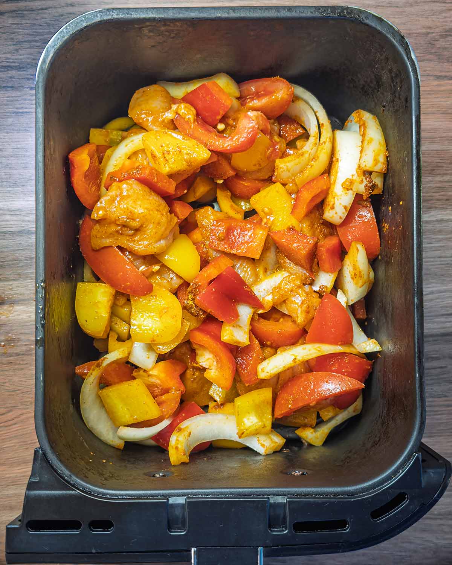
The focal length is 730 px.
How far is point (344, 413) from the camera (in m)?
0.417
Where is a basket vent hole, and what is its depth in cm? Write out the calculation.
Location: (320, 526)
Opposite edges: (292, 527), (348, 524)
Size in the image = √((348 - 292)² + (527 - 524)²) = 56 px
Physical size ≈ 2.9 cm
Distance from the camera = focal length × physical size / size in the image = 730 × 2.9 / 56 = 37.8 cm
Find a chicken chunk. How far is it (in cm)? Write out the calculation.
Location: (133, 219)
Opposite edges: (93, 210), (178, 230)
Size in the image = √((178 - 93)² + (230 - 210)²) = 87 px
Physical size ≈ 4.7 cm
Distance from the camera = focal length × physical size / size in the image = 730 × 4.7 / 87 = 39.4 cm
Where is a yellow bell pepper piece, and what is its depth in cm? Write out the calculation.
Location: (173, 151)
Opposite edges: (143, 143), (206, 159)
Size in the image = √((206 - 143)² + (159 - 143)²) = 65 px
Physical size ≈ 3.5 cm
Distance from the camera = focal length × physical size / size in the image = 730 × 3.5 / 65 = 39.3 cm
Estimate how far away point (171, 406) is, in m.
0.402
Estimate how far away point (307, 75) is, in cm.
41.5
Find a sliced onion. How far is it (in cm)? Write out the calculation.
Location: (216, 431)
Opposite edges: (171, 436), (284, 439)
Size in the image = √((284 - 171)² + (439 - 436)²) = 113 px
Physical size ≈ 6.2 cm
Distance from the camera = focal length × physical size / size in the image = 730 × 6.2 / 113 = 40.1 cm
